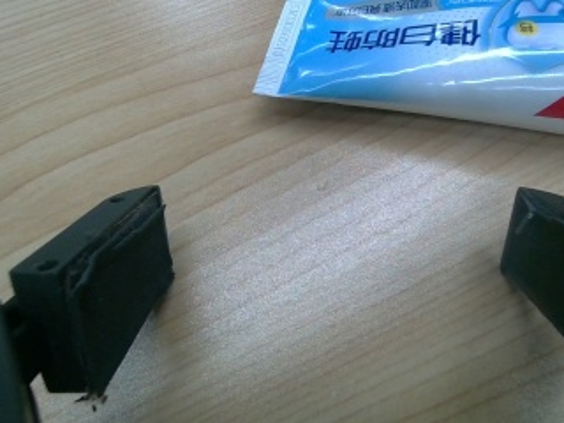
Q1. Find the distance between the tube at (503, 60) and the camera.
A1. Close to 96 millimetres.

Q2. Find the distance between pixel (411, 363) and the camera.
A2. Close to 90 millimetres.

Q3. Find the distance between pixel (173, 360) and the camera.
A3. Close to 94 millimetres.

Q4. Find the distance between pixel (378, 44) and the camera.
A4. Close to 108 millimetres.

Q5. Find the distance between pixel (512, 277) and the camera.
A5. Close to 89 millimetres.

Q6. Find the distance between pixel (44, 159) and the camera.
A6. Close to 119 millimetres.

